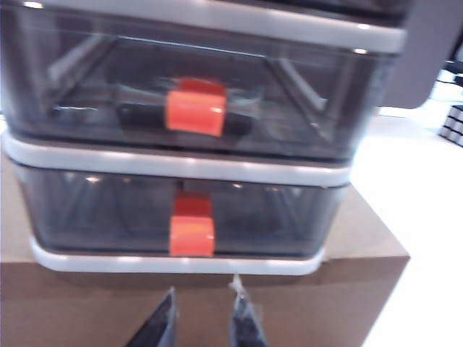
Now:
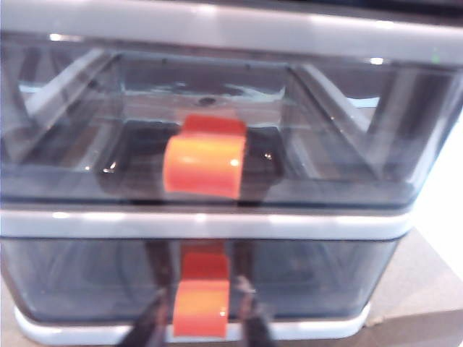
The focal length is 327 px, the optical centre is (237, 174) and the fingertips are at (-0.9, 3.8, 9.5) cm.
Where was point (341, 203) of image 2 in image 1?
[296, 155]
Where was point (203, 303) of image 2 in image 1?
[194, 229]
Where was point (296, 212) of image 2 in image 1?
[262, 161]
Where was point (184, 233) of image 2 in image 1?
[178, 173]
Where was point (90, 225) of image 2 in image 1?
[104, 161]
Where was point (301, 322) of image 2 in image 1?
[268, 259]
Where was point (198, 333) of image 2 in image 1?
[190, 252]
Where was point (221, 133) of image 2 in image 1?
[207, 92]
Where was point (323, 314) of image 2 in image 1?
[285, 253]
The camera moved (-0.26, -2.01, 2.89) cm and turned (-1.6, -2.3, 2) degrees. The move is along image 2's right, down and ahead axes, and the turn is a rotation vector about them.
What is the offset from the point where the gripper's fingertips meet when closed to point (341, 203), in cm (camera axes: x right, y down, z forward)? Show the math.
Match in image 1: (296, 155)
Lens distortion: small
With the camera's turn undone = (296, 155) rotated by (1.6, 2.3, -2) degrees = (309, 143)
Parallax in y = 143 - 203 = -60 px
Pixels from centre = 143 - 174 = -31 px
Depth = (focal length × move down - pixels from centre × move ahead) / parallax = (327 × (-2.01) - (-31) × 2.89) / (-60) = (-657.27 - (-89.59)) / (-60) = -567.68 / (-60) = 9.5 cm
Right of the camera = (x - centre x) × depth / focal length = (341 - 237) × 9.5 / 327 = 3.0 cm
Down from the camera = (y - centre y) × depth / focal length = (203 - 174) × 9.5 / 327 = 0.8 cm
Offset = (right, down, depth) - fingertips = (3.0, 0.8, 9.5) - (-0.9, 3.8, 9.5) = (3.9, -3.0, 0.0) cm
Would closing now pinch that exact spot? no
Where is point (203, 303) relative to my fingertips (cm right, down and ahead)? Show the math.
Match in image 1: (194, 229)
Lens distortion: small
With the camera's turn undone = (194, 229) rotated by (1.6, 2.3, -2) degrees = (209, 221)
Parallax in y = 221 - 303 = -82 px
Pixels from centre = 221 - 174 = 47 px
Depth = (focal length × move down - pixels from centre × move ahead) / parallax = (327 × (-2.01) - 47 × 2.89) / (-82) = (-657.27 - 135.83) / (-82) = -793.1 / (-82) = 9.7 cm
Right of the camera = (x - centre x) × depth / focal length = (203 - 237) × 9.7 / 327 = -1.0 cm
Down from the camera = (y - centre y) × depth / focal length = (303 - 174) × 9.7 / 327 = 3.8 cm
Offset = (right, down, depth) - fingertips = (-1.0, 3.8, 9.7) - (-0.9, 3.8, 9.5) = (-0.1, 0.0, 0.2) cm
Would closing now pinch that exact spot? yes
